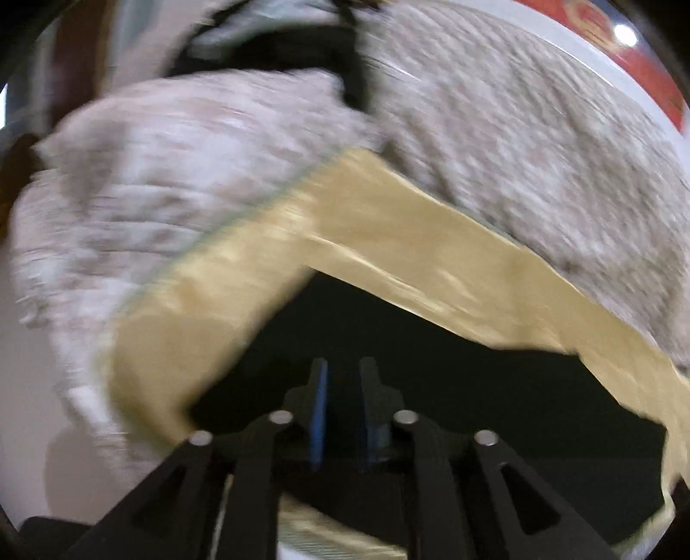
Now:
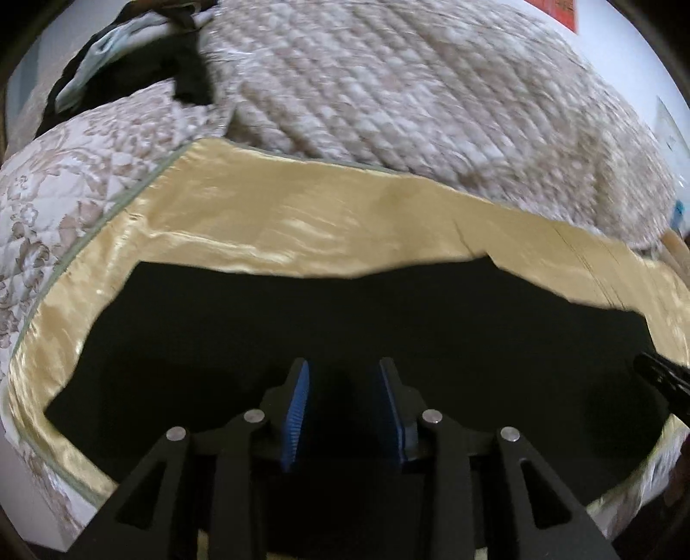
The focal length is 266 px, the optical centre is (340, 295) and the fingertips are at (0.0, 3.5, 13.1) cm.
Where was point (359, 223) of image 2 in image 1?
[489, 289]
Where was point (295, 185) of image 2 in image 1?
[440, 229]
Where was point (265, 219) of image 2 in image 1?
[422, 260]
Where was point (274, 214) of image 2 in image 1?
[429, 257]
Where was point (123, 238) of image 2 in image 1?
[284, 231]
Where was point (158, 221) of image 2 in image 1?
[321, 225]
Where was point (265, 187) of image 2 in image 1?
[418, 224]
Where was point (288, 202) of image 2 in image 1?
[439, 248]
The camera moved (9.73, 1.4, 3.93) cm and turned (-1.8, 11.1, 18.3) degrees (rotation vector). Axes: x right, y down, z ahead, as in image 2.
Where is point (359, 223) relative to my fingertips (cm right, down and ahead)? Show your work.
Same point in image 1: (489, 289)
Lens distortion: too large to triangulate
Depth: about 29.6 cm
Right of the camera: about 2.2 cm
Down from the camera: about -8.3 cm
Offset = (right, down, depth) - fingertips = (2.2, -8.3, 29.6) - (0.0, 3.5, 13.1) = (2.2, -11.8, 16.5) cm
Between the fingers? no
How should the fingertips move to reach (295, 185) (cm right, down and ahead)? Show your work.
Same point in image 1: (440, 229)
Lens distortion: too large to triangulate
Depth: about 32.3 cm
Right of the camera: about -5.9 cm
Down from the camera: about -14.5 cm
Offset = (right, down, depth) - fingertips = (-5.9, -14.5, 32.3) - (0.0, 3.5, 13.1) = (-5.9, -18.0, 19.2) cm
Between the fingers? no
